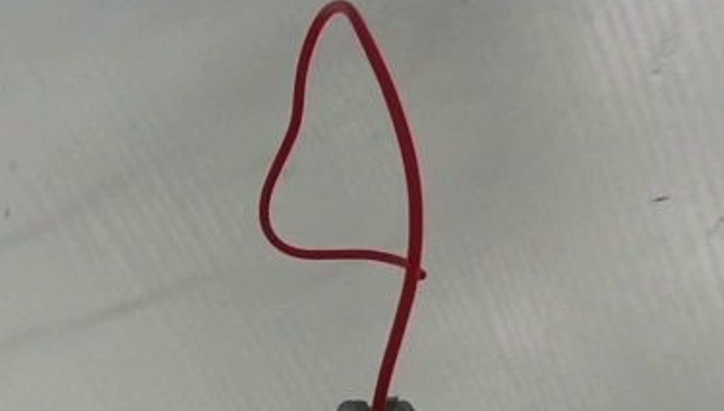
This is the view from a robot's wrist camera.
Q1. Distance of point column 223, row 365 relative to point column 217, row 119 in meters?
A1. Approximately 0.087 metres.

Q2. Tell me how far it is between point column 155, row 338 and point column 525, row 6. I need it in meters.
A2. Roughly 0.166 metres.

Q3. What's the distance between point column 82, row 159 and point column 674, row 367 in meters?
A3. Best guess: 0.208 metres.

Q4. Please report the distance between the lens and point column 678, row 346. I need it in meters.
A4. 0.267 metres, roughly.

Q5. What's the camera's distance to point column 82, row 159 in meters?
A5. Maybe 0.281 metres.

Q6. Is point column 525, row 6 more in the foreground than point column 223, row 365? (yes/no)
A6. yes

